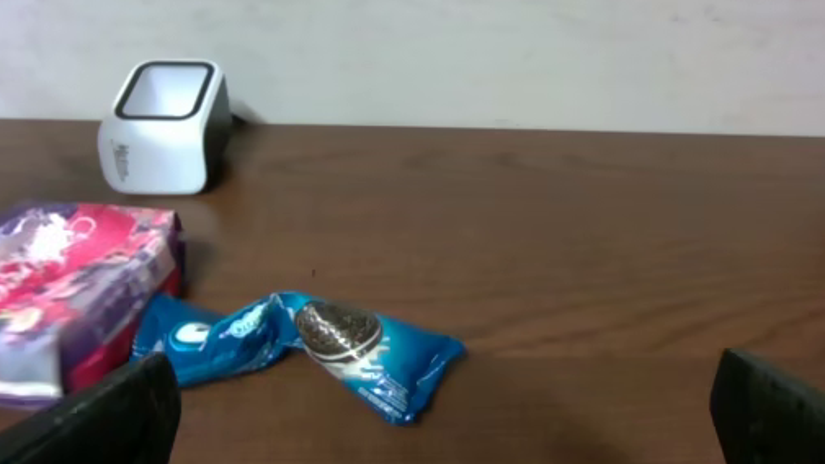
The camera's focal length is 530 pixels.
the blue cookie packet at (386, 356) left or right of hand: Left
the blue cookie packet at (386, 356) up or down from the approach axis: Down
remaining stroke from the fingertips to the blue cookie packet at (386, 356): 5 inches
